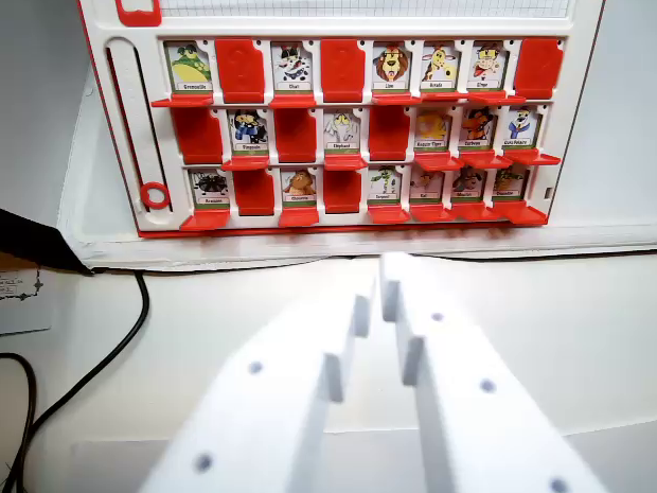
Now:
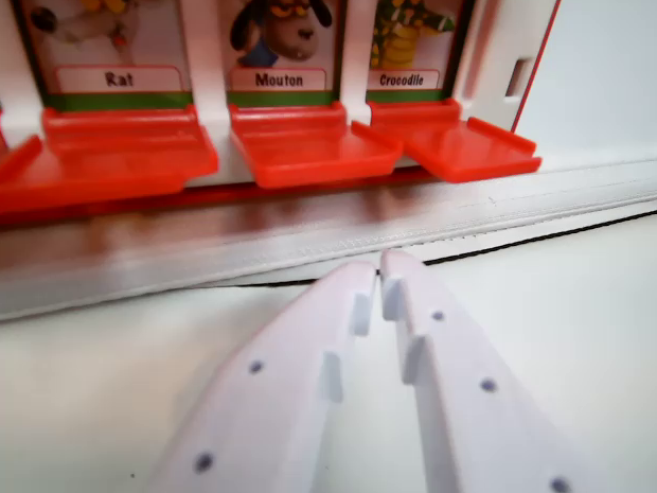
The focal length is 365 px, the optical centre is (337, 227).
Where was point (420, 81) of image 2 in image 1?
[511, 193]
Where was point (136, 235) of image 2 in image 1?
[419, 236]
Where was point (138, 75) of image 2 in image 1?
[429, 194]
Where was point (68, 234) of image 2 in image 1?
[403, 234]
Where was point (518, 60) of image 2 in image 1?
[547, 188]
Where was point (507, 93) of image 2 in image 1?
[544, 198]
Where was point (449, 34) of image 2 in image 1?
[521, 180]
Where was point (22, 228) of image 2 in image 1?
[393, 231]
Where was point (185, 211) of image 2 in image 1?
[433, 230]
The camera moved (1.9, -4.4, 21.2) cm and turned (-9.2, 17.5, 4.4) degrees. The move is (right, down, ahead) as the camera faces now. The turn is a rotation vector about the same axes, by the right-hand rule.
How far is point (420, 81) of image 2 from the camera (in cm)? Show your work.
In image 1: (511, 193)
Lens distortion: small
Corrected for the turn = (511, 193) rotated by (9.2, -17.5, -4.4) degrees = (386, 129)
Parallax in y = 129 − 81 = 48 px
Pixels from centre = 129 − 227 = -98 px
Depth = (focal length × move down − pixels from centre × move ahead) / parallax = (365 × (-4.4) − (-98) × 21.2) / 48 = (-1606 − (-2077.6)) / 48 = 471.6 / 48 = 9.8 cm
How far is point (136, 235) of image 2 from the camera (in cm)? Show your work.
In image 1: (419, 236)
Lens distortion: small
Corrected for the turn = (419, 236) rotated by (9.2, -17.5, -4.4) degrees = (304, 175)
Parallax in x = 304 − 136 = 168 px
Pixels from centre = 304 − 337 = -33 px
Depth = (focal length × move right − pixels from centre × move ahead) / parallax = (365 × 1.9 − (-33) × 21.2) / 168 = (693.5 − (-699.6)) / 168 = 1393.1 / 168 = 8.3 cm
